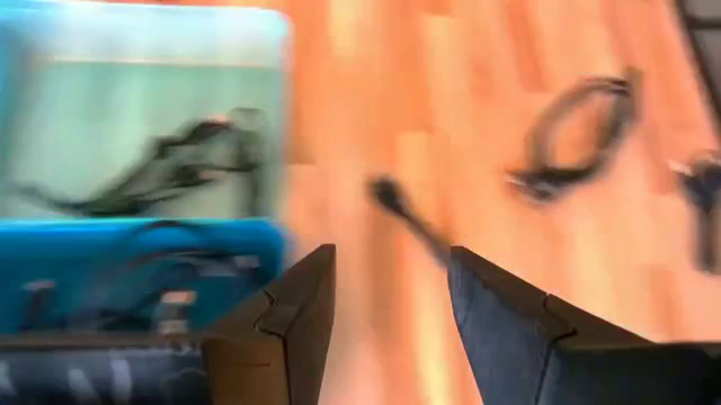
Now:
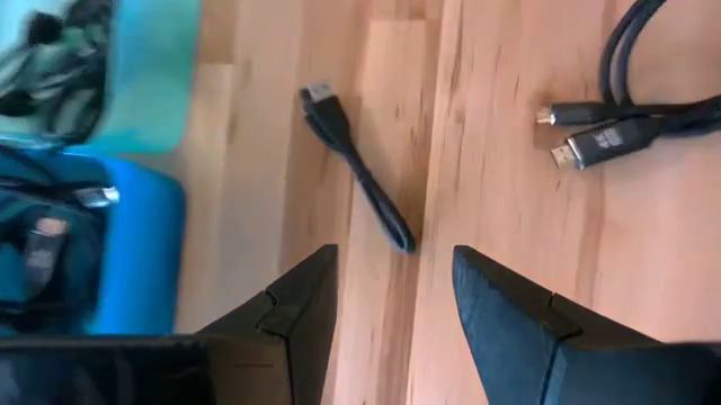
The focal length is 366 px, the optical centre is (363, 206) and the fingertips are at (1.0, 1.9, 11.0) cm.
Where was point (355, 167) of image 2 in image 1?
[405, 223]
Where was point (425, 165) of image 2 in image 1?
[449, 217]
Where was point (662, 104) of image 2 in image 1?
[564, 167]
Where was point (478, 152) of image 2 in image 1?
[476, 204]
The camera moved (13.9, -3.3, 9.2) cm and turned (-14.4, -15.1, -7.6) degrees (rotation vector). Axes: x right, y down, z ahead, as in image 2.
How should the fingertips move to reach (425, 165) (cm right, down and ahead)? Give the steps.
Match in image 1: (449, 217)
Lens distortion: small
Without the rotation = (449, 217) rotated by (14.4, 15.1, 7.6) degrees = (568, 140)
Parallax in x = 568 - 425 = 143 px
Pixels from centre = 568 - 363 = 205 px
Depth = (focal length * move right - pixels from centre * move ahead) / parallax = (366 * 13.9 - 205 * 9.2) / 143 = (5087.4 - 1886) / 143 = 3201.4 / 143 = 22.4 cm
Right of the camera = (x - centre x) * depth / focal length = (425 - 363) * 22.4 / 366 = 3.8 cm
Down from the camera = (y - centre y) * depth / focal length = (165 - 206) * 22.4 / 366 = -2.5 cm
Offset = (right, down, depth) - fingertips = (3.8, -2.5, 22.4) - (1.0, 1.9, 11.0) = (2.8, -4.4, 11.4) cm
If I closed now, would that point be between the fingertips? no
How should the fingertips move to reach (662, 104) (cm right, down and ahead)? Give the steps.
Match in image 1: (564, 167)
Lens distortion: small
Without the rotation = (564, 167) rotated by (14.4, 15.1, 7.6) degrees = (745, 92)
Parallax in x = 745 - 662 = 83 px
Pixels from centre = 745 - 363 = 382 px
Depth = (focal length * move right - pixels from centre * move ahead) / parallax = (366 * 13.9 - 382 * 9.2) / 83 = (5087.4 - 3514.4) / 83 = 1573 / 83 = 19.0 cm
Right of the camera ≈ 15.8 cm
Down from the camera ≈ -5.4 cm
Offset = (right, down, depth) - fingertips = (15.8, -5.4, 19.0) - (1.0, 1.9, 11.0) = (14.8, -7.3, 8.0) cm
If I closed now, would that point be between the fingertips? no
